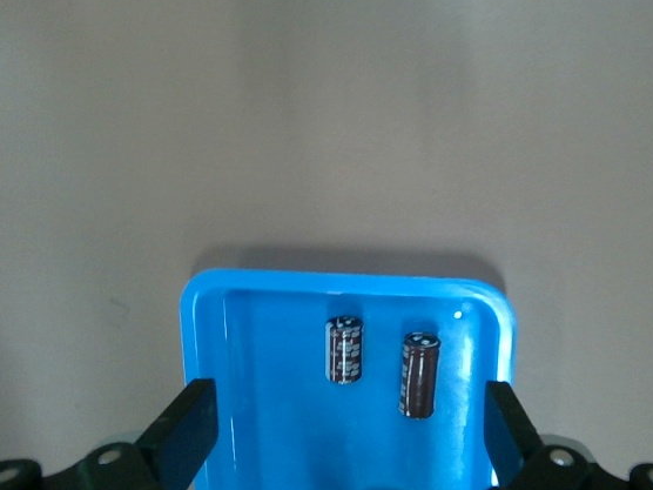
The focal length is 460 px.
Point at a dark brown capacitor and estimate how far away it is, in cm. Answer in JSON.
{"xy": [421, 346], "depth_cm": 34.8}
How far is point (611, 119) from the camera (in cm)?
32.8
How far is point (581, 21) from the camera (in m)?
0.320
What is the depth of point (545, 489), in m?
0.093
